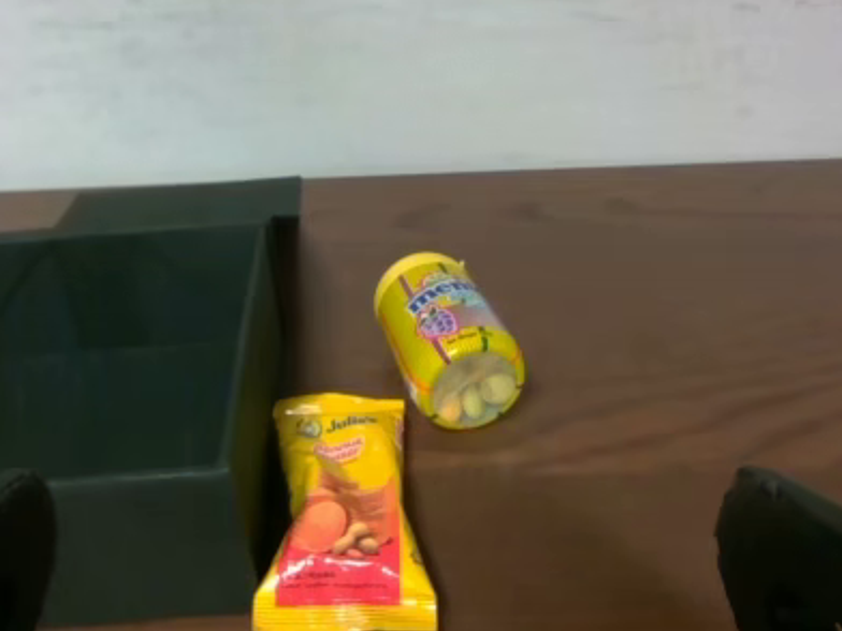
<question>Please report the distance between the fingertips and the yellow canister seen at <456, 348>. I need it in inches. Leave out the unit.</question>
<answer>8.7</answer>
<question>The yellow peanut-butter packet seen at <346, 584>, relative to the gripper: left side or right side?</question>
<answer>left</answer>
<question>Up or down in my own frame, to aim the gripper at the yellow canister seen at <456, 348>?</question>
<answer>down</answer>
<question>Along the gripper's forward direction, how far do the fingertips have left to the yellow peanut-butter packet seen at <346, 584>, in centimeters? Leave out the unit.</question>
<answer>10.7</answer>
